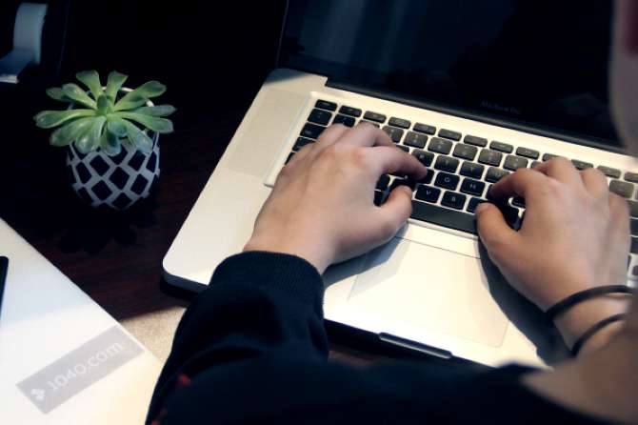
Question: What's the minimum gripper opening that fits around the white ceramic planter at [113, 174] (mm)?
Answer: 67 mm

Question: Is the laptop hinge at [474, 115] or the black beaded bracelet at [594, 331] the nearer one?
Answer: the black beaded bracelet

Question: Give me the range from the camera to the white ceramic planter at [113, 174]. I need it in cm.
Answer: 79.6 cm

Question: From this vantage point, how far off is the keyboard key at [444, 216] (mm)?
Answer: 809 mm

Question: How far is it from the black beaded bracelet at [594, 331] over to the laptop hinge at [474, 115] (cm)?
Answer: 24.3 cm

